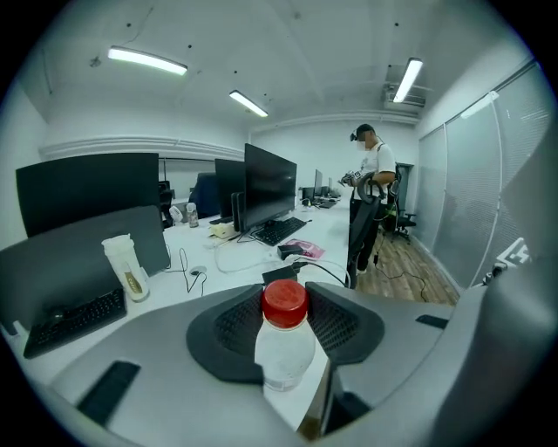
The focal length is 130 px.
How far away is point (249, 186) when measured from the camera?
543mm

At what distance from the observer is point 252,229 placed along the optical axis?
82.3cm

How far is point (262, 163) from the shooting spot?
0.594 metres

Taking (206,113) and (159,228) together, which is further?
(206,113)

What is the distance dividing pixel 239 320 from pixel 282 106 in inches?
179.89

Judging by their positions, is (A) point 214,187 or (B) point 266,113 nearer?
(A) point 214,187

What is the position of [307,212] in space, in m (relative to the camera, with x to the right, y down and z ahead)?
(0.288, -0.091, 1.388)

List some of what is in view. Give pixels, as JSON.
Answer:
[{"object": "red-capped bottle", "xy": [282, 349]}]

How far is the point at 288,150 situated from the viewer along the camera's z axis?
371.3 centimetres

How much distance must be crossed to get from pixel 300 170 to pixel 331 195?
120.4cm

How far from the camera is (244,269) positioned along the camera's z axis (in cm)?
45.9

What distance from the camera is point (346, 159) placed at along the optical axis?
3.062 metres

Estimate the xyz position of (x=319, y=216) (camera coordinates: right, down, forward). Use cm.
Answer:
(37.2, -3.9, 122.0)

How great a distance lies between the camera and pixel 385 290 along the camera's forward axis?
3.642 ft

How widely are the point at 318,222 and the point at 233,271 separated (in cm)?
79.3

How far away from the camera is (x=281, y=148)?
12.426ft

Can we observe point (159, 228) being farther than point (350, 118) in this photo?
No

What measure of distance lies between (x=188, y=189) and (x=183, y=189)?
0.154 metres
